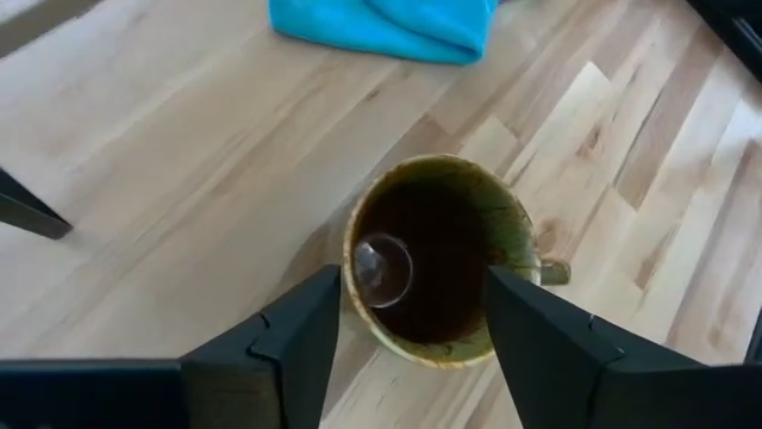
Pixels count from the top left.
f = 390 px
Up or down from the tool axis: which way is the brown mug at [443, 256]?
Down
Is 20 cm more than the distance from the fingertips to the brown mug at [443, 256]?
Yes
